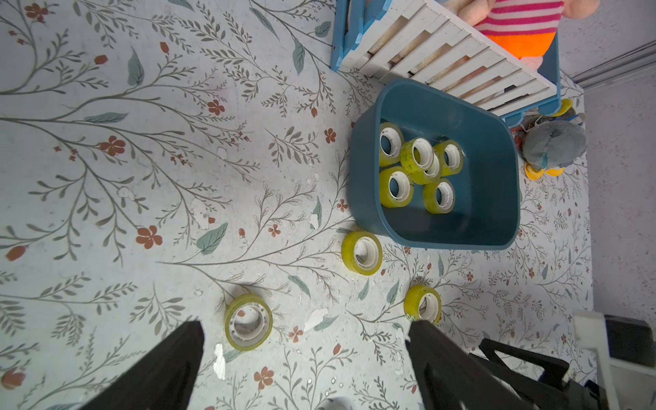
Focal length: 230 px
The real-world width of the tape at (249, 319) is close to 4.2cm.
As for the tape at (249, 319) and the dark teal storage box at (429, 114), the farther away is the dark teal storage box.
